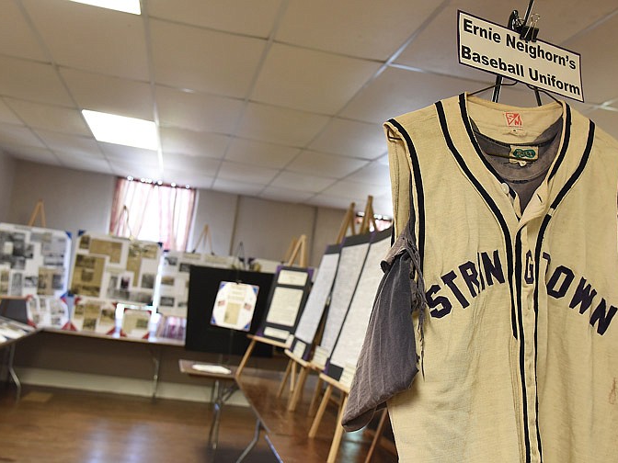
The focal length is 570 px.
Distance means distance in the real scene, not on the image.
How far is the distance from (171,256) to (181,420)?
187 cm

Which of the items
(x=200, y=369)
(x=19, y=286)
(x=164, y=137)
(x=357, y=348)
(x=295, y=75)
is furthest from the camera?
(x=19, y=286)

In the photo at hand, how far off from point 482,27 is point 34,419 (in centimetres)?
504

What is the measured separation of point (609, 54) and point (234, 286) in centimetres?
353

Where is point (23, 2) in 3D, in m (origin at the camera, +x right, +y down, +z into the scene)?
(-1.42, -1.14, 2.81)

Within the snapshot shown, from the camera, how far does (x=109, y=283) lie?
250 inches

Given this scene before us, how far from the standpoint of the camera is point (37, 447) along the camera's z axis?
4176 millimetres

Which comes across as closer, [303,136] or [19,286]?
[303,136]

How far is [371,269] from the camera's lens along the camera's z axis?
8.20ft

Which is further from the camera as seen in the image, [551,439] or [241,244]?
[241,244]

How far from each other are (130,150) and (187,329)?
6.16ft

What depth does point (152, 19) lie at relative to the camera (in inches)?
112

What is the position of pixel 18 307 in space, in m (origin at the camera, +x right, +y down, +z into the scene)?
(-3.37, 0.88, 6.57)

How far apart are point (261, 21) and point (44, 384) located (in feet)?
17.4

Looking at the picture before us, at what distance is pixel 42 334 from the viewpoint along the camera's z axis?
254 inches

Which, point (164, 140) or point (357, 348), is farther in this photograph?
point (164, 140)

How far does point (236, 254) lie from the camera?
768 centimetres

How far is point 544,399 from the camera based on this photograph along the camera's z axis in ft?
3.73

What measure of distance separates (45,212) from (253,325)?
11.1 feet

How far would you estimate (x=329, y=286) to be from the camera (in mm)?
3204

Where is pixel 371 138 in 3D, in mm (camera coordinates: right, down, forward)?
(493, -731, 4454)

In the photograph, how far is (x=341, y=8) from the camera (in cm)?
255

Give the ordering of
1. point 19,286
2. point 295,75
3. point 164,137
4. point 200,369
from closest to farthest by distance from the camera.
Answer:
1. point 295,75
2. point 200,369
3. point 164,137
4. point 19,286
